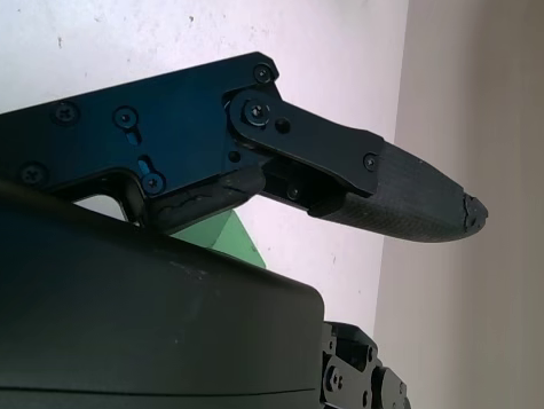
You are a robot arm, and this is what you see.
<question>How far into the scene is pixel (x=128, y=194), counting from the camera? [cm] Just the number.</question>
<answer>8.3</answer>
<question>Order pixel (x=197, y=60) and pixel (x=181, y=123) by distance to the camera: which is closest?</question>
<answer>pixel (x=181, y=123)</answer>
<question>Say how far pixel (x=483, y=344) is from pixel (x=262, y=249). [cm] Just the number.</question>
<answer>34.9</answer>
<question>In this picture, how far from the camera is pixel (x=320, y=277)? [cm] Just the number.</question>
<answer>40.6</answer>
<question>At what distance from the camera does pixel (x=119, y=69) appear? [cm] Just the number.</question>
<answer>19.2</answer>
<question>From where this photo was taken, how far away is pixel (x=262, y=249)? [cm] Just the number.</question>
<answer>31.6</answer>
<question>Camera-to-pixel (x=483, y=344) range? [cm] Just the number.</question>
<answer>52.0</answer>
<question>Can you estimate how far pixel (x=197, y=60) is from pixel (x=320, y=277)? [cm] Just the number.</question>
<answer>23.4</answer>
